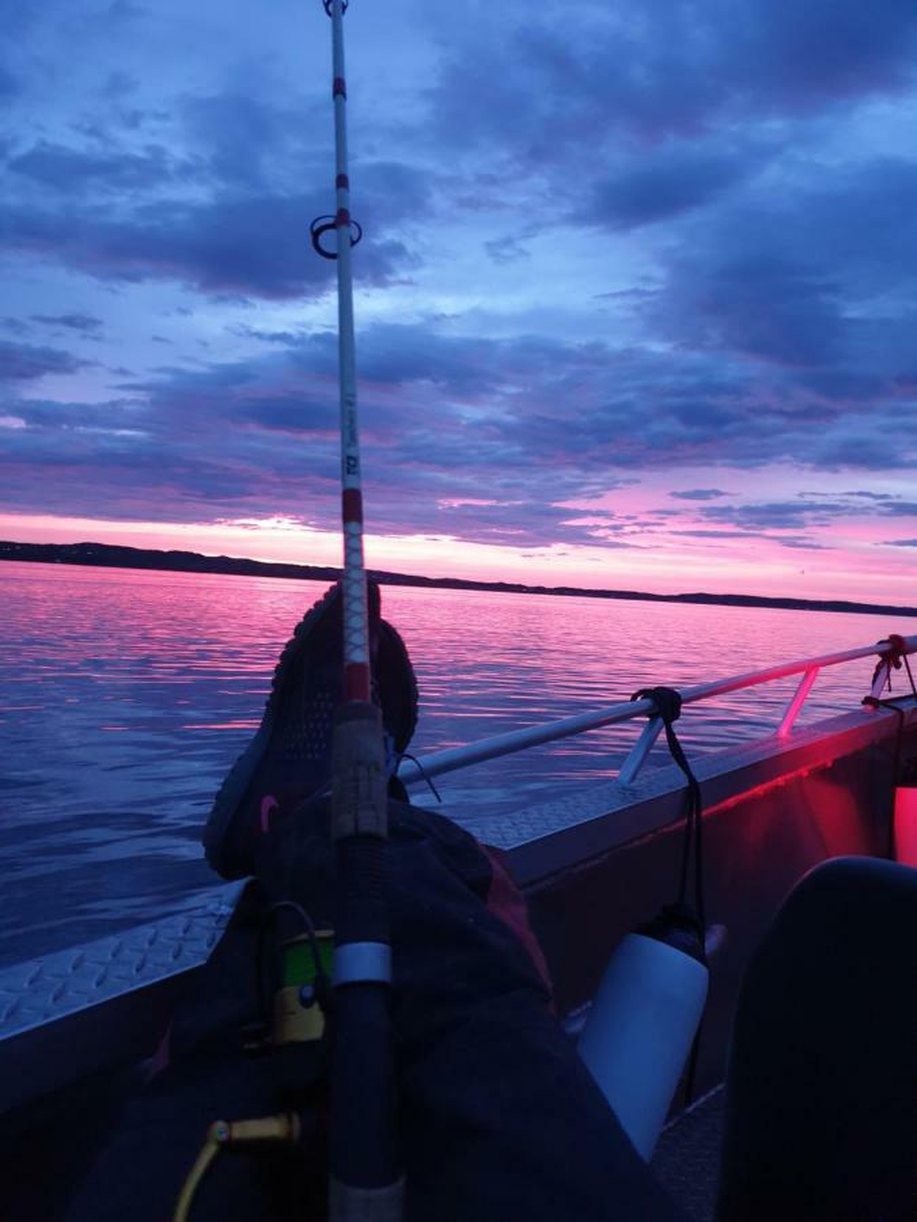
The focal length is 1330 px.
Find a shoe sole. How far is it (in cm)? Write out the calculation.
Position in the image: (258, 743)
Edge pixels: (209, 862), (334, 585)
Size in pixels = sqrt((334 - 209)^2 + (862 - 585)^2) = 304 px
Real size: about 26.0 cm
Distance = focal length * real size / size in pixels = 1330 * 26.0 / 304 = 113.8 cm
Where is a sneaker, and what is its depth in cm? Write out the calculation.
Position in the image: (307, 728)
Edge pixels: (212, 864), (378, 587)
Size in pixels = sqrt((378 - 212)^2 + (864 - 587)^2) = 323 px
Real size: about 29.0 cm
Distance = focal length * real size / size in pixels = 1330 * 29.0 / 323 = 119.4 cm
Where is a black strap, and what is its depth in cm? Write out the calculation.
Position in the image: (692, 838)
Edge pixels: (671, 687), (692, 1099)
Size in pixels = sqrt((692 - 671)^2 + (1099 - 687)^2) = 413 px
Real size: about 48.3 cm
Distance = focal length * real size / size in pixels = 1330 * 48.3 / 413 = 155.5 cm
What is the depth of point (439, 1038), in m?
0.851
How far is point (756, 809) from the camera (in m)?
1.853
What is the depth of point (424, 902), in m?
0.925
